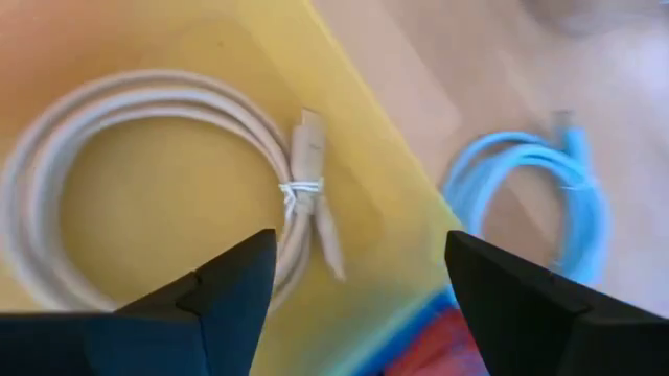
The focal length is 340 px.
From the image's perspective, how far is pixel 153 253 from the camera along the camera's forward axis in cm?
18.4

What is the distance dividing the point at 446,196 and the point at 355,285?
0.085 m

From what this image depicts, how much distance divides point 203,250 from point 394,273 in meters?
0.108

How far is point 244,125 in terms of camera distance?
182 mm

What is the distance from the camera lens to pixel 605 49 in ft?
0.880

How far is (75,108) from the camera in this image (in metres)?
0.153

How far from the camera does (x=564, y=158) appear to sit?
0.765ft

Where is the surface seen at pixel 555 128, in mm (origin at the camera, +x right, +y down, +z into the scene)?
(170, -44, 257)

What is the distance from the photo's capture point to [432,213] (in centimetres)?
16.9

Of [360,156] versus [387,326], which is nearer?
[387,326]

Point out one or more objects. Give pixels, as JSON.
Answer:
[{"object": "light blue cable", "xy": [528, 188]}, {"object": "coiled white USB cable", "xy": [147, 88]}]

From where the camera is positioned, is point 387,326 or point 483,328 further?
point 387,326

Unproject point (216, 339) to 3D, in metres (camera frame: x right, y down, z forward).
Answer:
(-0.022, 0.029, 0.064)

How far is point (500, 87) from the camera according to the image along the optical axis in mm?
242

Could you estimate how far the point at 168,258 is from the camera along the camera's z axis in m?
0.186

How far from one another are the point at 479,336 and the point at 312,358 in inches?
4.64

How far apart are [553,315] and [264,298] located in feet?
0.221

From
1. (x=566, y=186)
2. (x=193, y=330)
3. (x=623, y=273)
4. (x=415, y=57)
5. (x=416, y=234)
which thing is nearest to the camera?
(x=193, y=330)
